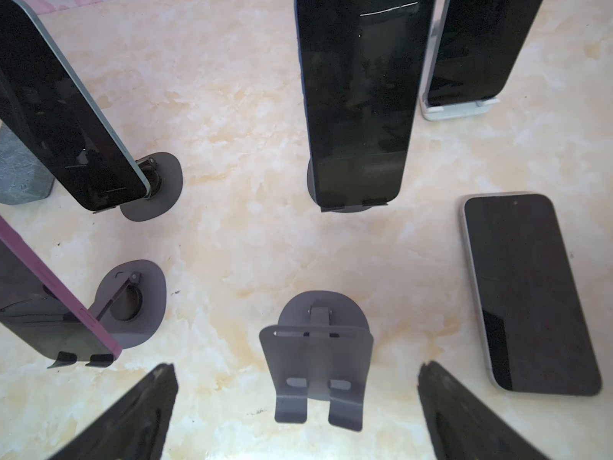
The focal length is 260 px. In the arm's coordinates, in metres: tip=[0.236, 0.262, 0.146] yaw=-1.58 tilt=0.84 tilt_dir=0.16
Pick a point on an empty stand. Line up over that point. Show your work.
Empty stand: pixel (317, 359)
Spot straight below the gripper: (313, 363)
Error right in the image: about 0.003 m
Error up in the image: about 0.002 m
Image right, in the arm's axes = (cos(yaw), sin(yaw)) = (cos(-1.58), sin(-1.58)) = (-0.009, -1.000)
Image up, in the arm's axes = (-sin(yaw), cos(yaw)) = (1.000, -0.009)
Move = error right * image right + error up * image up = 0.003 * (-0.009, -1.000) + 0.002 * (1.000, -0.009) = (0.002, -0.003) m
New position = tip + move = (0.236, 0.262) + (0.002, -0.003) = (0.238, 0.259) m
Length of the move = sqrt(0.002^2 + (-0.003)^2) = 0.004 m
Lined up already (within 0.02 m)? 0.004 < 0.02, so yes
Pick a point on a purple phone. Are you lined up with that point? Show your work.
Purple phone: pixel (16, 278)
Spot straight below the gripper: (313, 363)
Error right in the image: about -0.174 m
Error up in the image: about 0.041 m
Image right, in the arm's axes = (cos(yaw), sin(yaw)) = (cos(-1.58), sin(-1.58)) = (-0.009, -1.000)
Image up, in the arm's axes = (-sin(yaw), cos(yaw)) = (1.000, -0.009)
Move = error right * image right + error up * image up = -0.174 * (-0.009, -1.000) + 0.041 * (1.000, -0.009) = (0.043, 0.174) m
New position = tip + move = (0.236, 0.262) + (0.043, 0.174) = (0.279, 0.436) m
Length of the move = sqrt(0.043^2 + 0.174^2) = 0.179 m
Lined up (within 0.02 m)? 0.179 >= 0.02, so no
